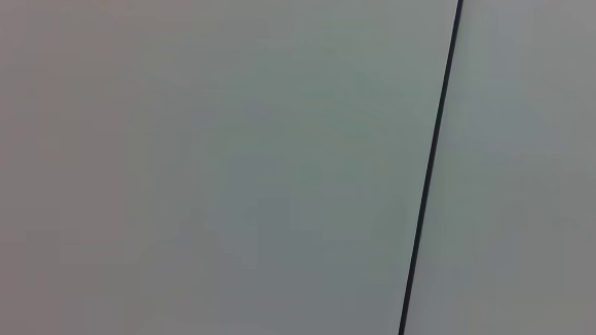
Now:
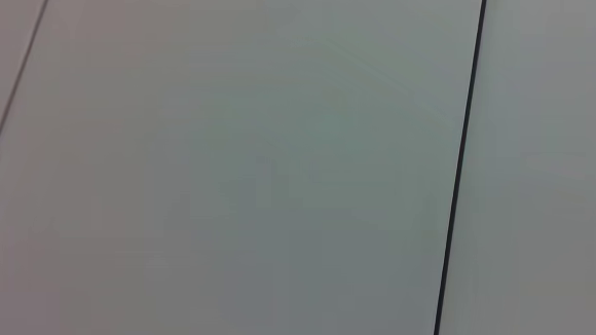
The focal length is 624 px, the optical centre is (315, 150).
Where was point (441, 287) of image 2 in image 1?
[411, 263]
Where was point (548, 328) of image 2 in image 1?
[530, 312]
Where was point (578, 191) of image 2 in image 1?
[568, 160]
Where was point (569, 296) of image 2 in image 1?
[555, 277]
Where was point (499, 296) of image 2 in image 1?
[476, 275]
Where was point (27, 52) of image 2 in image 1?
out of view
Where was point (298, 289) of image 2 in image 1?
[248, 262]
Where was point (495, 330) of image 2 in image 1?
[470, 313]
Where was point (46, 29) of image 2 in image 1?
out of view
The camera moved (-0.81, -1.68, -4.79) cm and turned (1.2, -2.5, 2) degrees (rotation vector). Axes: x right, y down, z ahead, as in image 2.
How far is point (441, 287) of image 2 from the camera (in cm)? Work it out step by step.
Same point in image 1: (411, 263)
Lens distortion: small
With the camera's turn undone = (411, 263) rotated by (-1.2, 2.5, -2) degrees = (444, 274)
Disparity in y = 274 - 287 = -13 px
Pixels from centre = 274 - 150 = 124 px
Depth = (focal length * move down - pixels from centre * move ahead) / disparity = (624 * (-1.68) - 124 * (-4.79)) / (-13) = (-1048.32 - (-593.96)) / (-13) = -454.36 / (-13) = 35.0 cm
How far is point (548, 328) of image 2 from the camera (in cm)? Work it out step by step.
Same point in image 1: (530, 312)
Lens distortion: small
With the camera's turn undone = (530, 312) rotated by (-1.2, 2.5, -2) degrees = (568, 321)
Disparity in x = 568 - 548 = 20 px
Pixels from centre = 568 - 315 = 253 px
Depth = (focal length * move right - pixels from centre * move ahead) / disparity = (624 * (-0.81) - 253 * (-4.79)) / 20 = (-505.44 - (-1211.87)) / 20 = 706.43 / 20 = 35.3 cm
